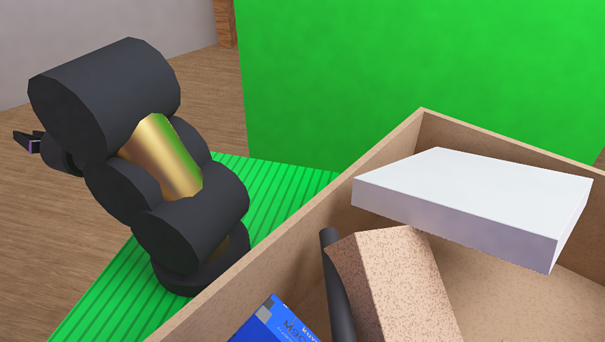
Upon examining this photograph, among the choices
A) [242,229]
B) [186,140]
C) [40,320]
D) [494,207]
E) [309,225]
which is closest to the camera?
[494,207]

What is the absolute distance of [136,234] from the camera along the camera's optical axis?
0.491 metres

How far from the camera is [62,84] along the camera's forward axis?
0.366 meters

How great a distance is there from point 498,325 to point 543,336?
5.4cm

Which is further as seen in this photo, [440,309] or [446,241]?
[446,241]

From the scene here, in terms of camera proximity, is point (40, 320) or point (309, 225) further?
point (40, 320)

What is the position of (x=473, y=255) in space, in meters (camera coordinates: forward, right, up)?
(0.578, 0.262, -0.130)

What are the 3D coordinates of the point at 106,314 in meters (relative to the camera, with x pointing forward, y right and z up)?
(0.500, -0.260, -0.191)

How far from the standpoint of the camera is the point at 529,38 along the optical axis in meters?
0.748

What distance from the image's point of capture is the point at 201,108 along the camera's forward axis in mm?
2520

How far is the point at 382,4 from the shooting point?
0.778m

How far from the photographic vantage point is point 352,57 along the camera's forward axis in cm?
86.3

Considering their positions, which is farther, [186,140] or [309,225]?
[186,140]

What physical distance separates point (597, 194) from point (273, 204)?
468 millimetres

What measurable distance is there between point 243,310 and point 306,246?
103mm

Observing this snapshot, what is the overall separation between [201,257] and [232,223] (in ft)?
0.222

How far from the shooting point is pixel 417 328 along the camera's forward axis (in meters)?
0.337

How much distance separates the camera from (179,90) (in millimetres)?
469

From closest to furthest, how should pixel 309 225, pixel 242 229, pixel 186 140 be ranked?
pixel 309 225, pixel 186 140, pixel 242 229

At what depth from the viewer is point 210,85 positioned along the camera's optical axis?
9.145 feet

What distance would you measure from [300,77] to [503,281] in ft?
2.039

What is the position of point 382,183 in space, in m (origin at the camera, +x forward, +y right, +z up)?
(0.404, 0.086, -0.013)

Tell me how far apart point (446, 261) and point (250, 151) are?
0.691m
